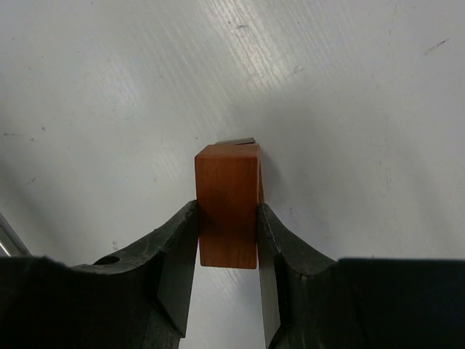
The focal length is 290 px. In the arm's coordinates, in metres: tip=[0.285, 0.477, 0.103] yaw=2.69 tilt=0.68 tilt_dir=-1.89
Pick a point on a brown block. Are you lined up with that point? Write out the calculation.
Brown block: at (227, 167)
Where the gripper would land if lowered vertically: (227, 209)
Error right in the picture ≈ 0.002 m
Error up in the picture ≈ 0.024 m
Picture right, in the arm's axes = (cos(yaw), sin(yaw)) = (cos(2.69), sin(2.69)) = (-0.900, 0.436)
Picture up, in the arm's axes = (-sin(yaw), cos(yaw)) = (-0.436, -0.900)
Move = error right · picture right + error up · picture up = 0.002 · (-0.900, 0.436) + 0.024 · (-0.436, -0.900) = (-0.012, -0.021) m
New position = tip + move = (0.285, 0.477) + (-0.012, -0.021) = (0.273, 0.456) m
Distance to move = √((-0.012)² + (-0.021)²) = 0.024 m
Lined up (within 0.02 m)? 0.024 ≥ 0.02, so no
